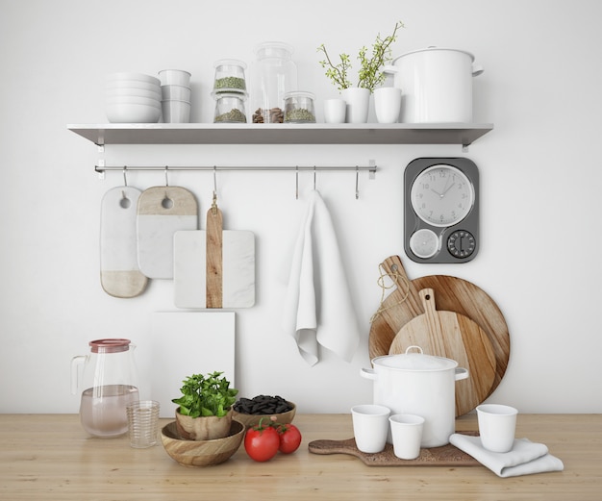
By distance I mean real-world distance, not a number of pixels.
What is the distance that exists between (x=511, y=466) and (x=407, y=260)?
642mm

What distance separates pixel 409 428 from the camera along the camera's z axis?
4.14 feet

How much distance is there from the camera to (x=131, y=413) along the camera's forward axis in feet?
4.57

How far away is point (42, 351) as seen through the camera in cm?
170

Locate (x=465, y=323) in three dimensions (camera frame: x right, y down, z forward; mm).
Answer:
(457, 203, 1630)

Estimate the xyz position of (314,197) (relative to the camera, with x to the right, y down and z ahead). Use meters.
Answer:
(0.04, -0.15, 1.66)

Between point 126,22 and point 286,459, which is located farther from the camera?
point 126,22

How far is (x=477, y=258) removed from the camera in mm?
1695

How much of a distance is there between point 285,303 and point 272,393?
0.28 meters

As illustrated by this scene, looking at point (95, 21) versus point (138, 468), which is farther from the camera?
point (95, 21)

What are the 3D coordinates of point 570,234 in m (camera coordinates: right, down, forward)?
(0.78, -0.05, 1.70)

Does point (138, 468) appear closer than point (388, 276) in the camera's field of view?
Yes

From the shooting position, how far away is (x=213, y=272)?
1.67 metres

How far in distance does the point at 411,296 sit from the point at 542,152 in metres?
0.56

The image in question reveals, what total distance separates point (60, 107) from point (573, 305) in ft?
5.21

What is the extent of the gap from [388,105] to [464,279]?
21.9 inches

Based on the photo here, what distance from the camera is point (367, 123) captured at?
4.96 feet

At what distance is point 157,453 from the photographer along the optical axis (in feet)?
4.46

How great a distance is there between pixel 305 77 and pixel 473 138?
506 millimetres

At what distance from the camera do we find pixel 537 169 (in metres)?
1.69

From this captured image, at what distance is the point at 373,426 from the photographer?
4.23ft
